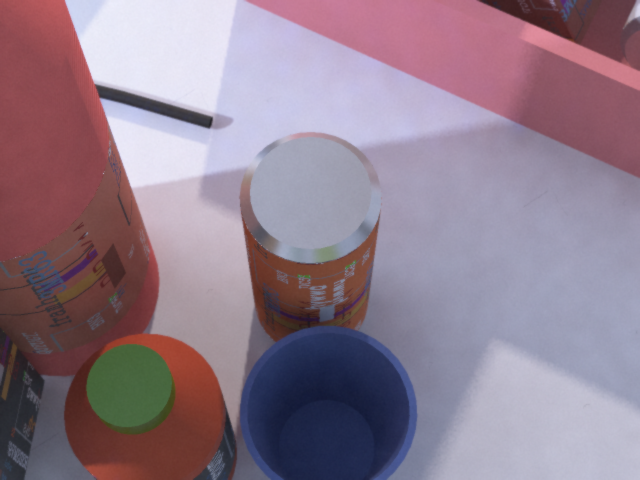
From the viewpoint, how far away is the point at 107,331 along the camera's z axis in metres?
0.536

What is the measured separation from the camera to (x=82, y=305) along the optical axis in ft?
1.619

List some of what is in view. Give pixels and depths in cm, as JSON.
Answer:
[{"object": "bottle", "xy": [149, 413], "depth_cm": 43.2}, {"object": "cup", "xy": [328, 407], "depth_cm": 56.1}]

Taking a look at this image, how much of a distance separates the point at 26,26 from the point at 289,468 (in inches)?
10.51

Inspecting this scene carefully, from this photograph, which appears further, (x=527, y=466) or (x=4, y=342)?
(x=527, y=466)

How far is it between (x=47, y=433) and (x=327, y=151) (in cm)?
20.0

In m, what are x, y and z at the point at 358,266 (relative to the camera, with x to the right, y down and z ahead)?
(0.015, 0.010, 0.478)

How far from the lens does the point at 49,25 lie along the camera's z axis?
0.361 meters

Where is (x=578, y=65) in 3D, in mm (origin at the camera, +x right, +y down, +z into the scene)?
(114, -77, 545)

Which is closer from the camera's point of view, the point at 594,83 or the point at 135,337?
the point at 135,337

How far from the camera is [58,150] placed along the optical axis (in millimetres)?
387

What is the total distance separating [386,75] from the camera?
62.6 centimetres

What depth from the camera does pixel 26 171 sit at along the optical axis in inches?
14.89

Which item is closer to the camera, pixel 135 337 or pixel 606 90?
pixel 135 337

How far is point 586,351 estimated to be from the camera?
22.65 inches

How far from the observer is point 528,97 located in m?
0.589

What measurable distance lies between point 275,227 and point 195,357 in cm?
6.3

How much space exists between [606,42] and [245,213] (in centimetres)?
26.0
